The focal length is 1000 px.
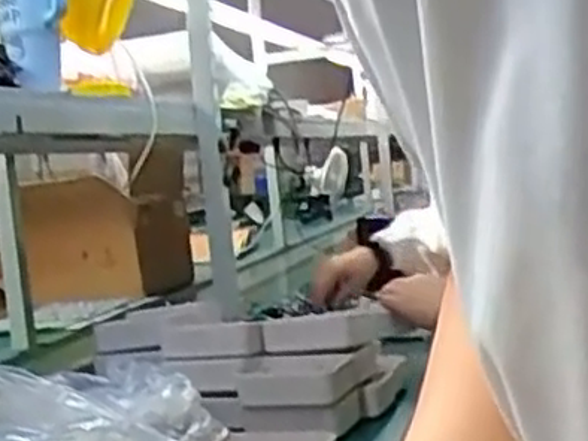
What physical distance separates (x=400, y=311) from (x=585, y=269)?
125.5cm

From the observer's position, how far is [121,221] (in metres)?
2.63

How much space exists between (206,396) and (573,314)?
0.93 meters

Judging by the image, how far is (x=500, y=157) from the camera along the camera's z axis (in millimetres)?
258

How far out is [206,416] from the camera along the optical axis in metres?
1.10

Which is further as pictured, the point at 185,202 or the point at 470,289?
the point at 185,202

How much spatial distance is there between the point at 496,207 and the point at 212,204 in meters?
1.51

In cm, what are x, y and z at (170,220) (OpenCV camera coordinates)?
(-35.2, 0.0, 284.9)

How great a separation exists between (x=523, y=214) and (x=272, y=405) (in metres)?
0.94

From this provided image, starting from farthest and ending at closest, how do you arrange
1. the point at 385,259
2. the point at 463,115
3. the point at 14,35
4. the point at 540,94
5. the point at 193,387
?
the point at 385,259 → the point at 14,35 → the point at 193,387 → the point at 463,115 → the point at 540,94

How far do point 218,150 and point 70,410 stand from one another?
0.91 m

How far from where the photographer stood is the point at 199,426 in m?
1.08

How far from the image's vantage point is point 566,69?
0.23 meters

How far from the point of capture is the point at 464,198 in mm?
276

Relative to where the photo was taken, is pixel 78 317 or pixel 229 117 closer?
pixel 229 117

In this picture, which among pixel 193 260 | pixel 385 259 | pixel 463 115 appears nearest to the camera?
pixel 463 115

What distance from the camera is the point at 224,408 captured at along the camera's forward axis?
1.16 meters

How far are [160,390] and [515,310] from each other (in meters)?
0.88

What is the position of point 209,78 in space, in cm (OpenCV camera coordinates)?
(-15.3, -25.6, 182.7)

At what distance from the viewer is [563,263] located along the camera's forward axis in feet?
0.81

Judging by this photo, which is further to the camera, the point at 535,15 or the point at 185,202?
the point at 185,202

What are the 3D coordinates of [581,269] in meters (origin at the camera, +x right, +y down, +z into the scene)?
(0.070, 0.012, 0.244)

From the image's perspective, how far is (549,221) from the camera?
24.7 cm
